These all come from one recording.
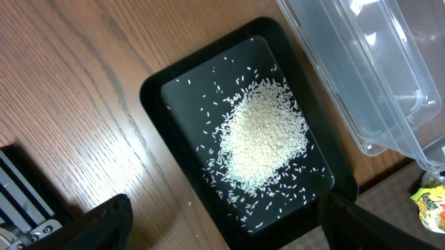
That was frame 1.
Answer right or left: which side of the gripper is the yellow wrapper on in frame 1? right
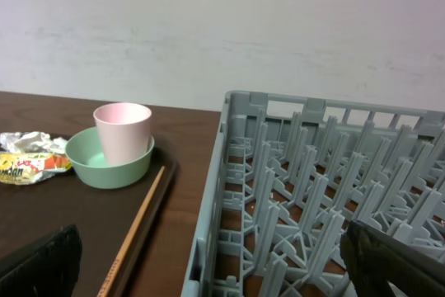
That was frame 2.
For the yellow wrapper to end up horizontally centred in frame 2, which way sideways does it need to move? right
